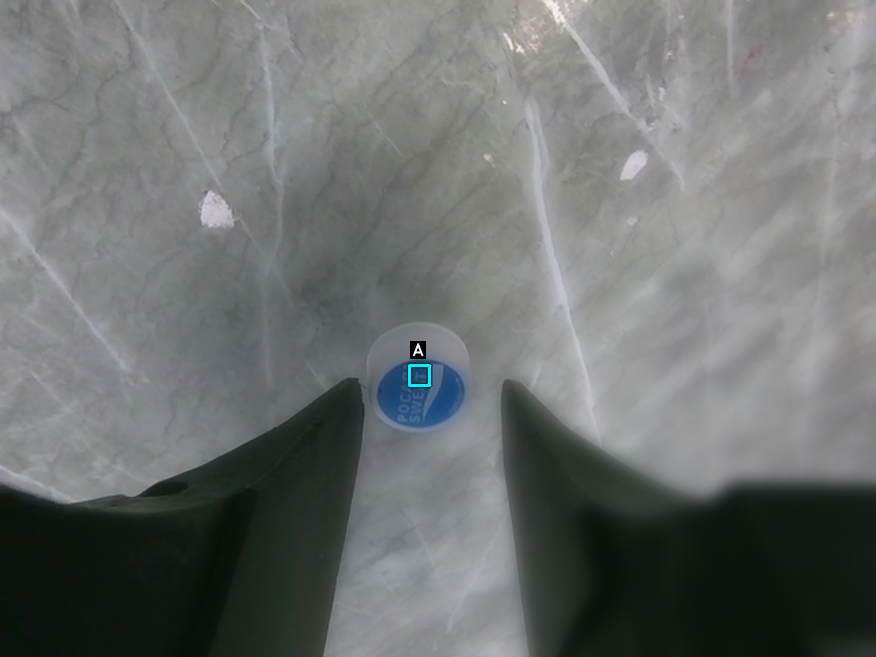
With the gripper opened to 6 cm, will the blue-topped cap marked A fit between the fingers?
yes
